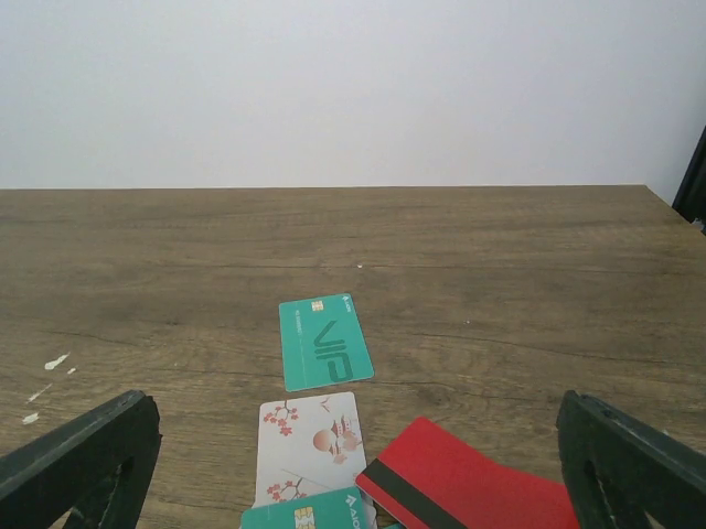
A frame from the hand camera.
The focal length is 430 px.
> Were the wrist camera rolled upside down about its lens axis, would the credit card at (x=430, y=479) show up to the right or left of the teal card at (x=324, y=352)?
left
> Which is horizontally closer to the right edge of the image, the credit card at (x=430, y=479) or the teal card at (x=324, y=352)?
the credit card
